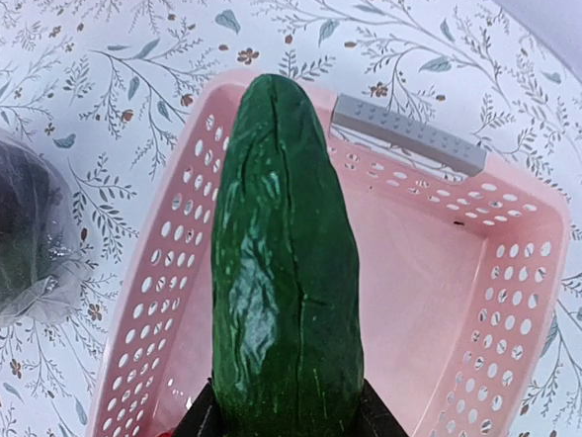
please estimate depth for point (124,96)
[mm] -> 248
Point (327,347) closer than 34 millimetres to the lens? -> No
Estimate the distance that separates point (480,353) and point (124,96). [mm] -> 329
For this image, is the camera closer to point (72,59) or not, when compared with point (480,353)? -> No
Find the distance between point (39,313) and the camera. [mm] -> 224
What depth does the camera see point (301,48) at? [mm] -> 248
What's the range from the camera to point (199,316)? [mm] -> 220
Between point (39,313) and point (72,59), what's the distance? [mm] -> 241
